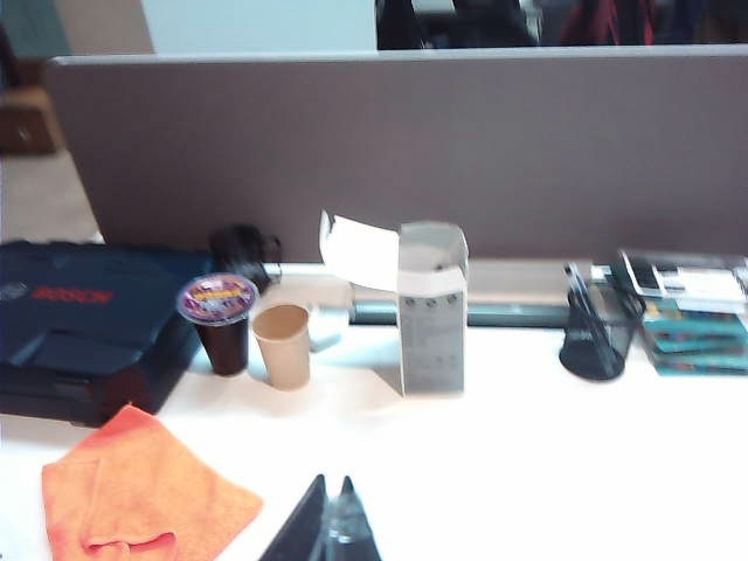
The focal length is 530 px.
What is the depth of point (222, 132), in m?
0.769
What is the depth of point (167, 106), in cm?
75.4
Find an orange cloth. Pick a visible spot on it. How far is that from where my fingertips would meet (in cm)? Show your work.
Where the fingertips would meet: at (332, 494), depth ≈ 9.5 cm
Orange cloth: at (142, 497), depth ≈ 55.7 cm
Forward = object depth − fingertip depth = 55.7 − 9.5 = 46.2 cm
Right of the fingertips ≈ -24.3 cm
Down from the fingertips ≈ 18.7 cm
Total distance = √(forward² + right² + down²) = √(46.2² + (-24.3)² + 18.7²) = 55.4 cm
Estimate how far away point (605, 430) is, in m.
0.617
